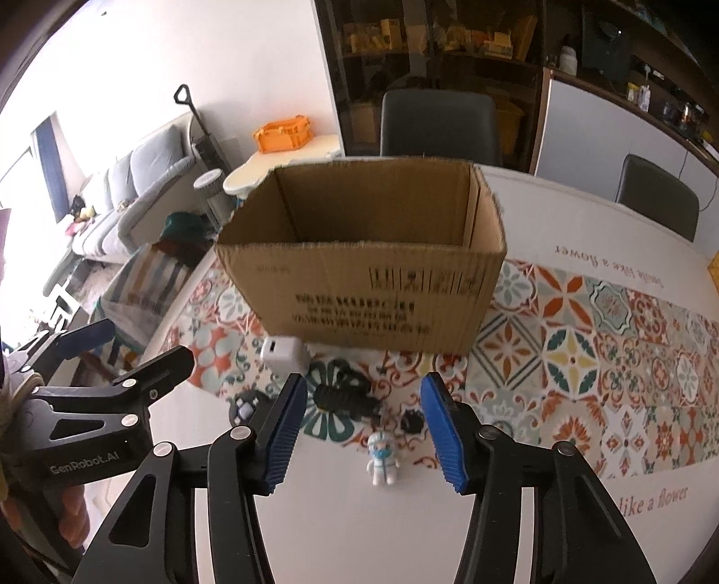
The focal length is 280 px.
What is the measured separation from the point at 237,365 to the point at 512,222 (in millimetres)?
478

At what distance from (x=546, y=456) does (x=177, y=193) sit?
7.013ft

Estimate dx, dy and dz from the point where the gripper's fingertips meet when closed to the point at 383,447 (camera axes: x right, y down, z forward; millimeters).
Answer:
(17, 86, 94)

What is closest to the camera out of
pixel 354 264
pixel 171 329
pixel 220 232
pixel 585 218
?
pixel 354 264

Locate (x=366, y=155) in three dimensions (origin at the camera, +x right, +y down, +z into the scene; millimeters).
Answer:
(14, -746, 1195)

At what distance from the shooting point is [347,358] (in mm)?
308

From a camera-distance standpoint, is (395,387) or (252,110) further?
(252,110)

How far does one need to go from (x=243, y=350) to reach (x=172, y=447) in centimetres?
28.5

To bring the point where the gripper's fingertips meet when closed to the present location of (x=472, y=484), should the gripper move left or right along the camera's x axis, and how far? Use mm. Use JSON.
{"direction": "right", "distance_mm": 30}

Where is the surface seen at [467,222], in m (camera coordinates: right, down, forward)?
(0.122, -0.102, 0.298)

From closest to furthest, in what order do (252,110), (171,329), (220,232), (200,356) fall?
1. (220,232)
2. (200,356)
3. (171,329)
4. (252,110)

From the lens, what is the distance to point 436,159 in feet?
0.833

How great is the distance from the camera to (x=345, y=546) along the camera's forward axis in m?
0.191

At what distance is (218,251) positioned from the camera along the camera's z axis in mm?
208

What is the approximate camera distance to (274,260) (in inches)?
8.06

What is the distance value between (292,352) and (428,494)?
0.194m

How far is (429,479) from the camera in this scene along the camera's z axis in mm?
223

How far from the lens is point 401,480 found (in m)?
0.226

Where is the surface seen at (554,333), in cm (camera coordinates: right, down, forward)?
(23.8, 2.9, 28.6)

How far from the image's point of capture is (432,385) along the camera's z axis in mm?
109

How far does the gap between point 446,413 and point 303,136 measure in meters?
1.632

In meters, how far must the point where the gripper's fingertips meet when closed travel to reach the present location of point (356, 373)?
0.163

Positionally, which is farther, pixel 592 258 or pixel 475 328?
pixel 592 258

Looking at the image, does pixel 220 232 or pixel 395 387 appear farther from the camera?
pixel 395 387

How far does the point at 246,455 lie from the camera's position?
0.070 m

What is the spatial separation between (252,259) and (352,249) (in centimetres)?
8.6

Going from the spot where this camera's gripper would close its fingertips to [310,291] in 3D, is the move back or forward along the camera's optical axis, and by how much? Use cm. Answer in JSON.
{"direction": "forward", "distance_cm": 10.1}
